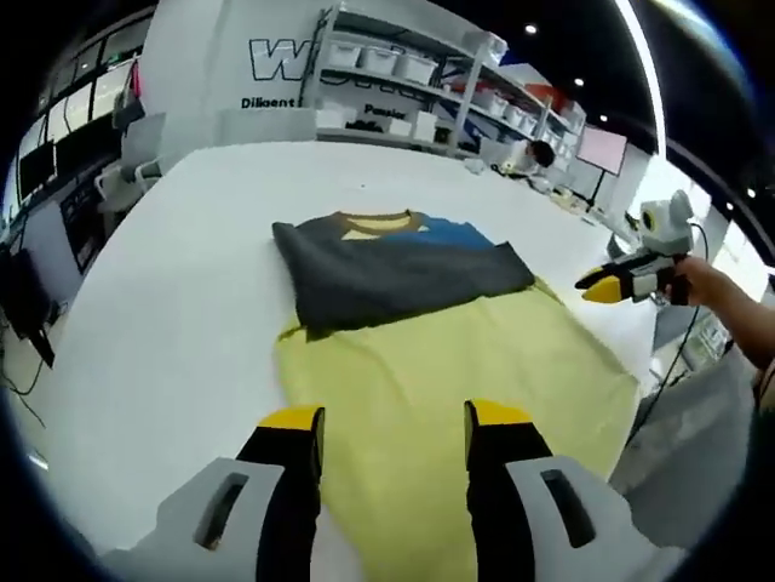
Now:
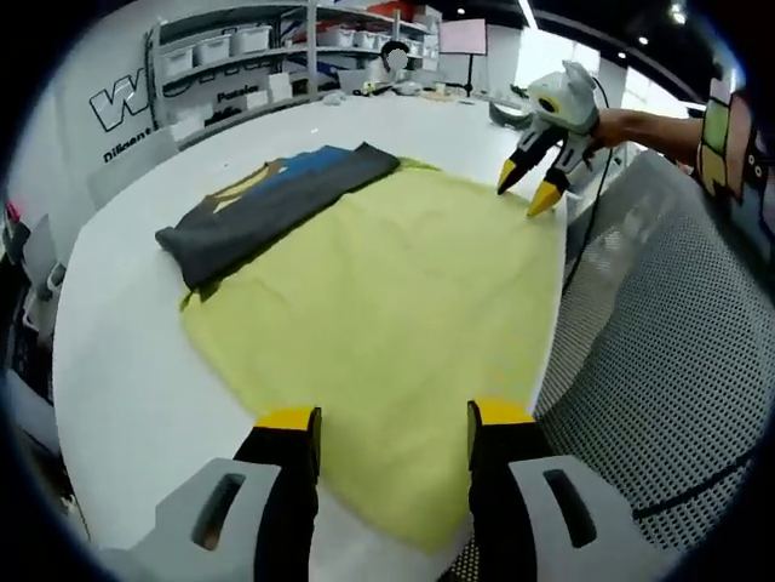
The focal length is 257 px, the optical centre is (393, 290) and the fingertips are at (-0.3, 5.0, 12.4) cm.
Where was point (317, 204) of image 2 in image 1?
[456, 296]
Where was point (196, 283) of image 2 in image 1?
[309, 320]
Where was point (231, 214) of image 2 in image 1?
[366, 255]
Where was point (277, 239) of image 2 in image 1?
[409, 315]
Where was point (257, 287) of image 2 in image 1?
[375, 362]
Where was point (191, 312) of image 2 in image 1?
[291, 347]
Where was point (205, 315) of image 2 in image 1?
[307, 361]
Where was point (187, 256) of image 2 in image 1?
[307, 280]
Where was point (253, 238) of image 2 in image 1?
[387, 303]
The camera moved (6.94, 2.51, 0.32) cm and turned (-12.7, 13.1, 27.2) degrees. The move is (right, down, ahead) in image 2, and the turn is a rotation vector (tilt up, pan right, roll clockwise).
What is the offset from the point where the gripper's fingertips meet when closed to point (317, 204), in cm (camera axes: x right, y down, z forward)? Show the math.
Match in image 1: (456, 296)
Lens distortion: too large to triangulate
Depth by eye ≈ 25.9 cm
Right of the camera ≈ -8.1 cm
Down from the camera ≈ -9.3 cm
From the fingertips = (right, down, depth) - fingertips = (-8.1, -9.3, 25.9) - (-0.3, 5.0, 12.4) = (-7.8, -14.3, 13.5) cm
Between the fingers? no
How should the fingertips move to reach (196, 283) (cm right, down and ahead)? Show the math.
Match in image 1: (309, 320)
Lens distortion: too large to triangulate
Depth by eye ≈ 16.7 cm
Right of the camera ≈ -16.2 cm
Down from the camera ≈ -0.6 cm
From the fingertips = (right, down, depth) - fingertips = (-16.2, -0.6, 16.7) - (-0.3, 5.0, 12.4) = (-15.9, -5.6, 4.3) cm
Between the fingers? no
